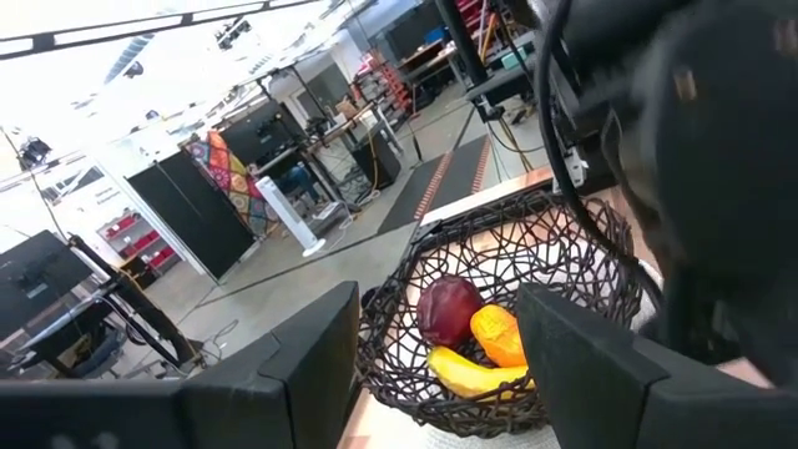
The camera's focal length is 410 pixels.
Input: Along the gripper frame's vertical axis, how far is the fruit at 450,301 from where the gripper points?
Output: 0.188 m down
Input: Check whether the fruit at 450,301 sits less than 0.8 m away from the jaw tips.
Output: yes
